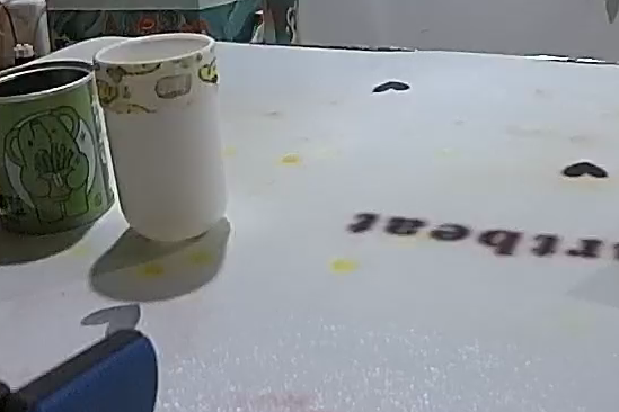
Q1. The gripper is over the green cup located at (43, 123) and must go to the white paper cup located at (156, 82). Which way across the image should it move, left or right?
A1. right

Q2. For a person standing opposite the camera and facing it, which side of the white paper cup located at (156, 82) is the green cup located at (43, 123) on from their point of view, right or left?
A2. right

